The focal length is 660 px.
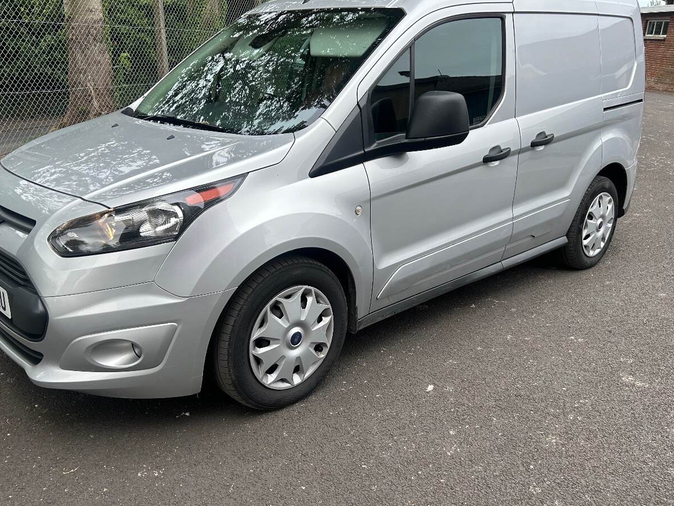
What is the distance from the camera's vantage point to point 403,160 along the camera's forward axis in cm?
333

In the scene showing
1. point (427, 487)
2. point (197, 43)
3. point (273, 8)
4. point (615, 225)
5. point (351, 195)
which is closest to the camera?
point (427, 487)

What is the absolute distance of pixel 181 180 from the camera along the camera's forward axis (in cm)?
272

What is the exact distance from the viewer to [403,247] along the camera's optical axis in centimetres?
345

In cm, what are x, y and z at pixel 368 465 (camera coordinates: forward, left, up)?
(277, -13, -89)

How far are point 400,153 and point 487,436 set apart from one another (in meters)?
1.40

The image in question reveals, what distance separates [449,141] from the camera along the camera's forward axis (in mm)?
3279

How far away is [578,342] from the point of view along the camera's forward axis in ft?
12.8

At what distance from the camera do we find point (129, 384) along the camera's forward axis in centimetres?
270

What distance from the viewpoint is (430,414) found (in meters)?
3.15

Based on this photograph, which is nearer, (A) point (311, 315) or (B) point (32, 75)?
(A) point (311, 315)

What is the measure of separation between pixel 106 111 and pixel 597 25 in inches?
237

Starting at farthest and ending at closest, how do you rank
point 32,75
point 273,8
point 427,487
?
point 32,75 → point 273,8 → point 427,487

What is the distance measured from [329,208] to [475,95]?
125 cm

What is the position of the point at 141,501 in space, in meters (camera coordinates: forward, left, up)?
(2.52, 0.75, -0.96)

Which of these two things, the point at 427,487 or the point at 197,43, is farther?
the point at 197,43

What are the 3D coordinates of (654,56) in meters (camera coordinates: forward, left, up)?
(26.92, -12.64, 7.80)

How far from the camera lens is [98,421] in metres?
3.03

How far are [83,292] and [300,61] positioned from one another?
66.7 inches

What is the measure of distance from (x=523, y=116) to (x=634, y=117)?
1.48 m

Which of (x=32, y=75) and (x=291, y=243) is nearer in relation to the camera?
(x=291, y=243)

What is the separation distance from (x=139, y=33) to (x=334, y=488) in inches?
302

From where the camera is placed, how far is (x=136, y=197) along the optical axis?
8.67ft
